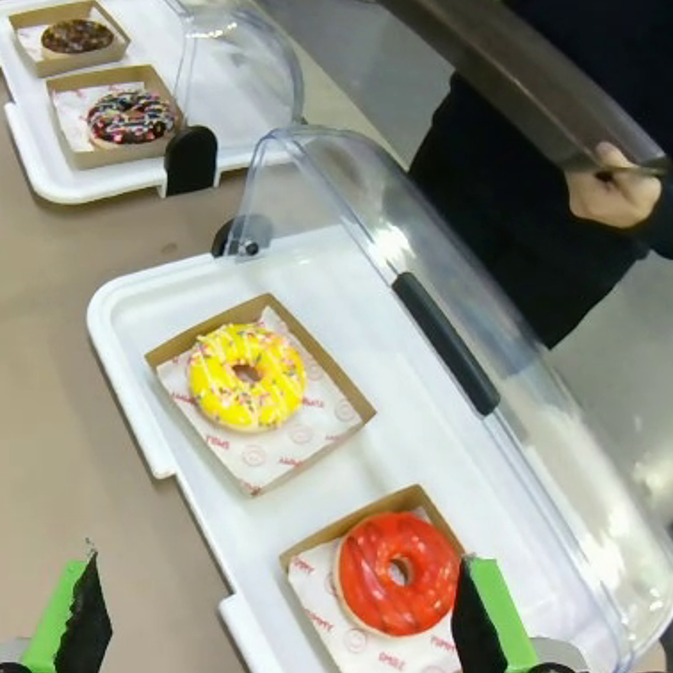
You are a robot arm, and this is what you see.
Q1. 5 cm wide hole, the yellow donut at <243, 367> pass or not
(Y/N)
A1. N

